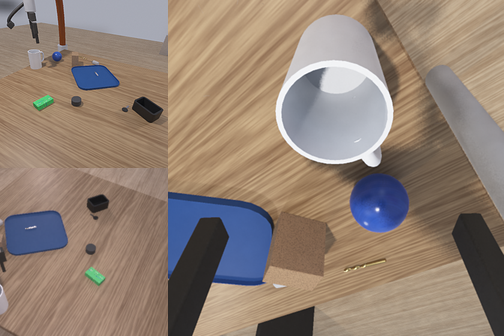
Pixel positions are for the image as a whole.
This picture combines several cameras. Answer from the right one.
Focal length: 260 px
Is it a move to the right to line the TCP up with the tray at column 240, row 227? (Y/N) N
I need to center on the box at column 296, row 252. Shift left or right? Left
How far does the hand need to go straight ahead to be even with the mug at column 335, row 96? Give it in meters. About 0.150 m
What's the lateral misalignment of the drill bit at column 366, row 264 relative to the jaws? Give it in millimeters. 51 mm right
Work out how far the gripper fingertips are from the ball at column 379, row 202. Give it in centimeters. About 15.3 cm
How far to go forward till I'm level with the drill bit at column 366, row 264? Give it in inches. About 6.6 in
